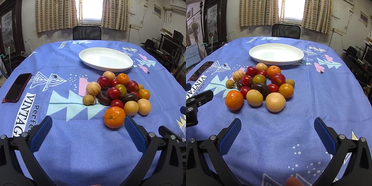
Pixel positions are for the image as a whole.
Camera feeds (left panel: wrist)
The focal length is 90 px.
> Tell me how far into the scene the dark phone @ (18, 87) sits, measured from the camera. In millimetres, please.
approx. 255 mm
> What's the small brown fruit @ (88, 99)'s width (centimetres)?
approx. 3.0 cm
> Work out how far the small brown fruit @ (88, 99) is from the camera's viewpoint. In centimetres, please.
approx. 21.2 cm
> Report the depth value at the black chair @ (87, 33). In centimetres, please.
approx. 110.0 cm
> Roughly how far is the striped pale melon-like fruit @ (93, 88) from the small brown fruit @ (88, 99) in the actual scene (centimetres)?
approx. 3.2 cm
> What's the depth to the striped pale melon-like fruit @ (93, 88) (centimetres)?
approx. 22.4 cm
